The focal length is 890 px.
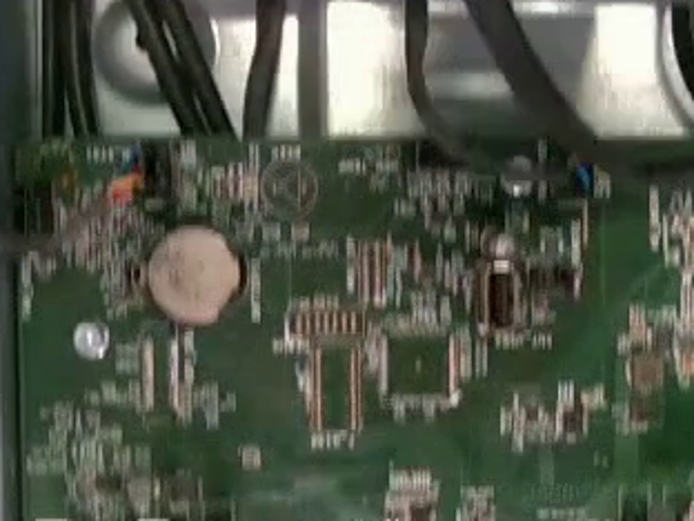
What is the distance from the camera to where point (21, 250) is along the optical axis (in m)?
0.181

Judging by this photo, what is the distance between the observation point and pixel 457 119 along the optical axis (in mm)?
208

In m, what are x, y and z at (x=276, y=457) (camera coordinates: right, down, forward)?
(-0.015, 0.044, 0.196)

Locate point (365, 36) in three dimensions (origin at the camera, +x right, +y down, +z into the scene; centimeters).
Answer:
(0.5, -5.2, 21.0)

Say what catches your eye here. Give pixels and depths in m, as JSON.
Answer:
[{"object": "board", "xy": [421, 332], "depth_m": 0.195}]

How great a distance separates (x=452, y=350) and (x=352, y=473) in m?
0.035

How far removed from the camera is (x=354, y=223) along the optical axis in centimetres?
19.6

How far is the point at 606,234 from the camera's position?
19.4 centimetres

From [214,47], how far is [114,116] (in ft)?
0.095

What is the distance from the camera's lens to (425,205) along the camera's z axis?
0.641 feet

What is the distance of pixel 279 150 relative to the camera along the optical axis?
7.73 inches

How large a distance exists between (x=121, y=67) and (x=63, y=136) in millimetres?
21

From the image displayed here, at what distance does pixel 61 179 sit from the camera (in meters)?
0.198

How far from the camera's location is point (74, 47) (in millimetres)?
212

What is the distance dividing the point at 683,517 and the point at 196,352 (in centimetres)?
11.1
